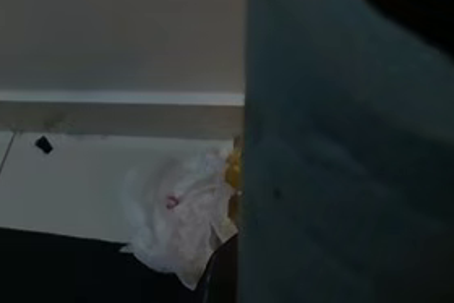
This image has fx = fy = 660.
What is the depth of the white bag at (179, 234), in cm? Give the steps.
Physical span: about 12.4 cm
Endpoints: (179, 161), (179, 277)
Span in the image = 277 - 161 = 116 px
Depth = focal length * physical span / span in the image = 660 * 12.4 / 116 = 70.6 cm
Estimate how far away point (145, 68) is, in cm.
67.7
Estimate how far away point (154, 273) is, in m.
0.710
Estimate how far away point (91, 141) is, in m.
0.815
